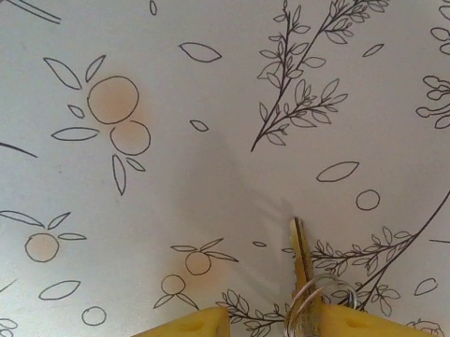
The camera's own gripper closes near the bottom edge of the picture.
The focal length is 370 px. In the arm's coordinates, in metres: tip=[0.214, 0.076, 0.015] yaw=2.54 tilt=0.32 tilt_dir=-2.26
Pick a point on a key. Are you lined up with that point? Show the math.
Key: at (297, 247)
Spot straight below the gripper: (274, 313)
Offset right in the image ~ 0.006 m
Offset up in the image ~ 0.019 m
Image right, in the arm's axes = (cos(yaw), sin(yaw)) = (cos(2.54), sin(2.54)) = (-0.824, 0.566)
Image up, in the arm's axes = (-sin(yaw), cos(yaw)) = (-0.566, -0.824)
Move = offset right * image right + offset up * image up = 0.006 * (-0.824, 0.566) + 0.019 * (-0.566, -0.824) = (-0.016, -0.012) m
Goal = tip + move = (0.214, 0.076) + (-0.016, -0.012) = (0.198, 0.064) m
Distance to move = sqrt((-0.016)**2 + (-0.012)**2) = 0.02000 m
Lined up (within 0.02 m)? 0.02000 >= 0.02, so no
